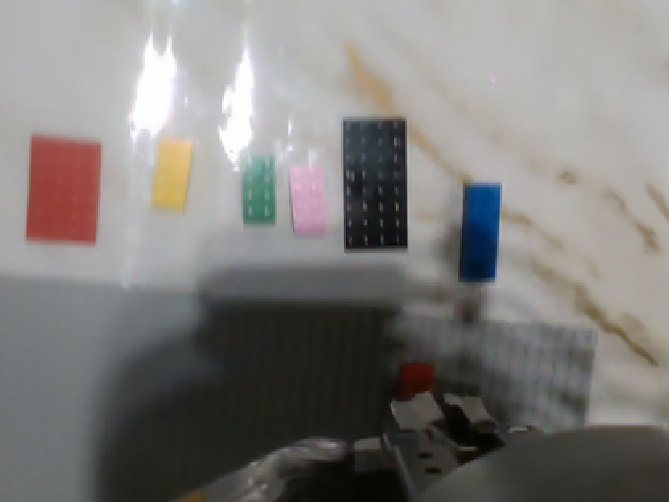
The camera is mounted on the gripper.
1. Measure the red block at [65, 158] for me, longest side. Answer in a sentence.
It's about 4.8 cm long.
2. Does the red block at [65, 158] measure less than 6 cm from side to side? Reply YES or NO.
YES
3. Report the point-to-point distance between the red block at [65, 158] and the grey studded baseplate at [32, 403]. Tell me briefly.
Somewhere around 11.9 cm.
